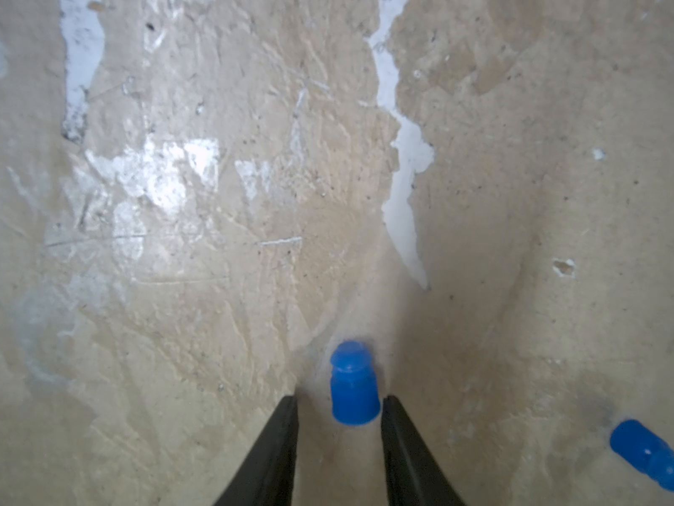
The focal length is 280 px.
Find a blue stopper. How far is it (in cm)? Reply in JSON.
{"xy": [355, 394], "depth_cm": 9.0}
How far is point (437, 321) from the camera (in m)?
0.102
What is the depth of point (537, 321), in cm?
10.7
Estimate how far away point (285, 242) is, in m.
0.091
